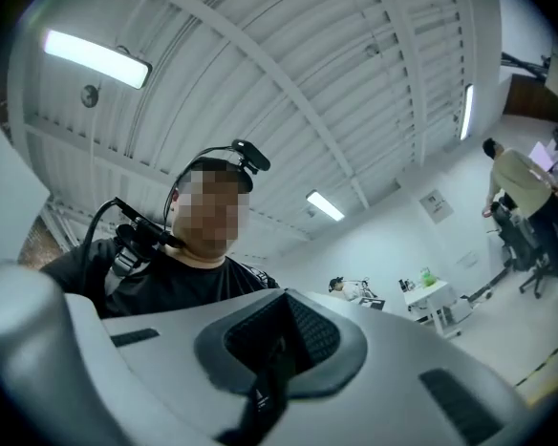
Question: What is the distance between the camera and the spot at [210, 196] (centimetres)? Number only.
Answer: 28.0

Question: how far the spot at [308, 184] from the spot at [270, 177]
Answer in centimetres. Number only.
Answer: 69.7

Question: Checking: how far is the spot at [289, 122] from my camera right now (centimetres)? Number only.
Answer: 146.3

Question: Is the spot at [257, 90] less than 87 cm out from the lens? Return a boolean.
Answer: False

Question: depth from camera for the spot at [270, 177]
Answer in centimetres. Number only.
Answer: 211.7

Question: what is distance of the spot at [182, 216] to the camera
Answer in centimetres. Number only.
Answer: 27.7

